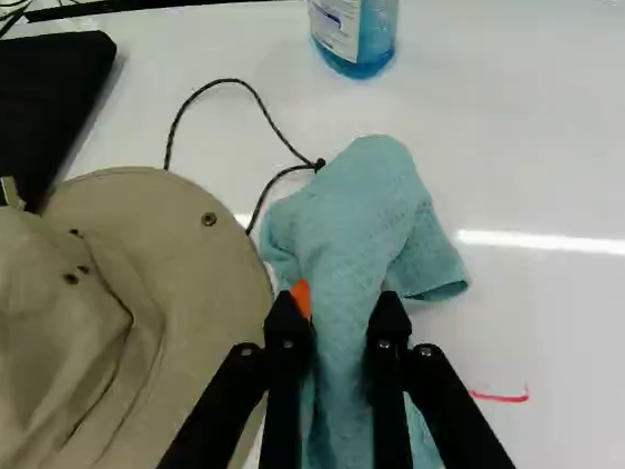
Query: Is the point at <520, 261> less than 100 millimetres away from where the picture was taken?
Result: nope
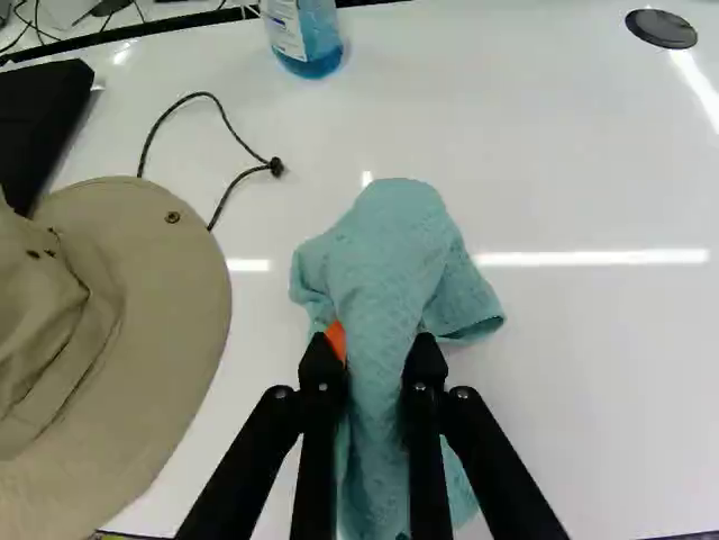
Query: Is the point at <383, 172> less than 400 millimetres away from where the picture was taken?
Result: yep
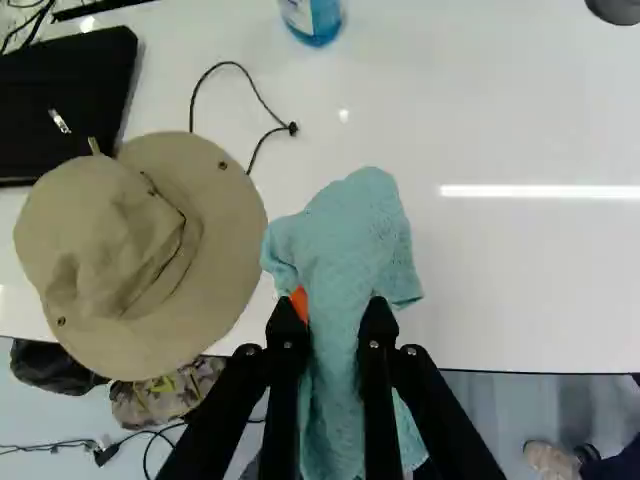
Query: Is the point at <163, 162> less than 600 millimetres away from where the picture was taken?
Result: yep
